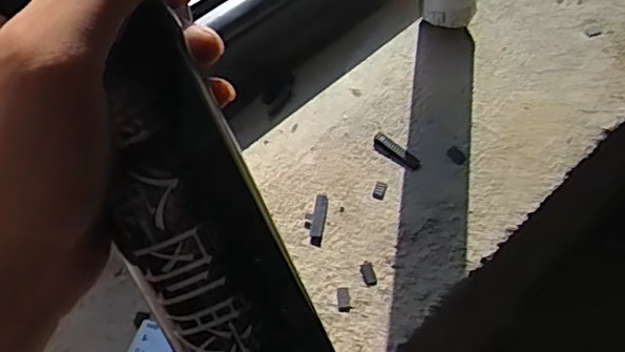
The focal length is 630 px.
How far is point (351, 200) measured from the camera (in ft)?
1.42

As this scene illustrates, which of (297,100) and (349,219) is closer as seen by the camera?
(349,219)

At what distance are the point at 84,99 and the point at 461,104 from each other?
0.36m

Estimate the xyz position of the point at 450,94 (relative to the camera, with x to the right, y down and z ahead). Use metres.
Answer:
(0.105, -0.062, 0.481)

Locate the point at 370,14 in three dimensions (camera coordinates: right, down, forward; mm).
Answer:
(48, -134, 524)

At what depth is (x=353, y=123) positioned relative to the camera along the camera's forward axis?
468 mm

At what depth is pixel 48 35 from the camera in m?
0.16

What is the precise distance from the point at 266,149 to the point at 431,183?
119 millimetres

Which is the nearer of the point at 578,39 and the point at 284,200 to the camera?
the point at 284,200

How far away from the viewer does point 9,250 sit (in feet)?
0.53

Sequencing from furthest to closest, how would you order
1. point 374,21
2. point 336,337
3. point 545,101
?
point 374,21
point 545,101
point 336,337

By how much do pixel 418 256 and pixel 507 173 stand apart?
0.09 metres

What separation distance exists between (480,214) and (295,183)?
12.7cm

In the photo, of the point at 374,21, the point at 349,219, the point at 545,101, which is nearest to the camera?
the point at 349,219

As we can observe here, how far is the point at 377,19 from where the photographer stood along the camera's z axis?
0.52 meters

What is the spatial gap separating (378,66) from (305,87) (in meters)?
0.06

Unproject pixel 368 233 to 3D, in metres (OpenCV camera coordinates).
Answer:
(0.037, 0.038, 0.419)

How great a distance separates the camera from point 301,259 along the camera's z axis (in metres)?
0.41

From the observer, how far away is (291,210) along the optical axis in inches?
16.93

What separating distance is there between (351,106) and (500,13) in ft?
0.52

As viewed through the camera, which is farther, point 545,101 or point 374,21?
point 374,21

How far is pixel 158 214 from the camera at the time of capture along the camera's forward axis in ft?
0.64

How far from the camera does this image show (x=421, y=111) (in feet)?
1.55
